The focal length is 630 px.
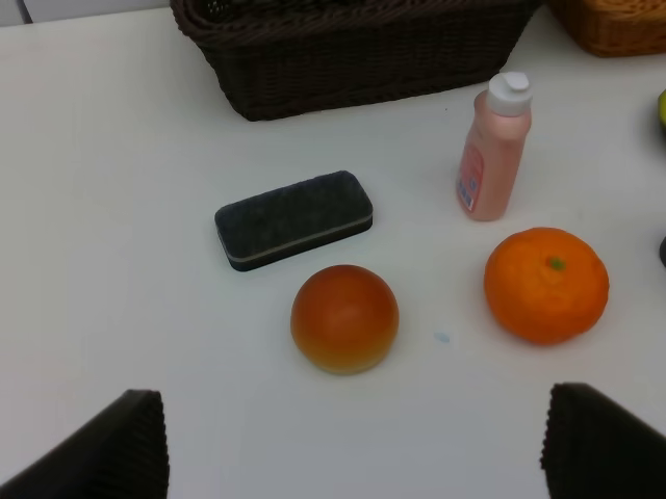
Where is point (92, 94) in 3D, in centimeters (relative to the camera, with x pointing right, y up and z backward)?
(-20.4, 13.2, -52.8)

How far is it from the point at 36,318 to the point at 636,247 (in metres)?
0.39

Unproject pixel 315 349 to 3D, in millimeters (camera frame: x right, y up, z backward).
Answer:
(-13, -53, -344)

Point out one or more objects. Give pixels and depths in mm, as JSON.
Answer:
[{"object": "eraser", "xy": [295, 219], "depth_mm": 419}, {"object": "peach fruit", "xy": [343, 317], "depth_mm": 338}, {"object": "dark basket", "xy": [355, 63], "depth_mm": 474}]

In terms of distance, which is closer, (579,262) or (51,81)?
(579,262)

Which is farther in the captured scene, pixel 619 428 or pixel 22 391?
pixel 22 391

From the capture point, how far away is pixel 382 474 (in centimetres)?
33.1

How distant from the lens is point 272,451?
33.7 centimetres

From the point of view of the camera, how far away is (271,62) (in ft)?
1.47

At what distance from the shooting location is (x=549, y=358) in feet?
1.23

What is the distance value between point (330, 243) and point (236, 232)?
0.06 metres

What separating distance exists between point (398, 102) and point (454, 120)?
4.9 cm

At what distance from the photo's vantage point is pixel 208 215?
1.457ft

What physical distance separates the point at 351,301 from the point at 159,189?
0.639 feet

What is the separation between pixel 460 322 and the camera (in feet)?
1.28

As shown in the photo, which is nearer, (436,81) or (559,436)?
(559,436)

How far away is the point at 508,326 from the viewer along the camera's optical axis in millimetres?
370

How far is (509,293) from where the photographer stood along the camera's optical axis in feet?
1.18
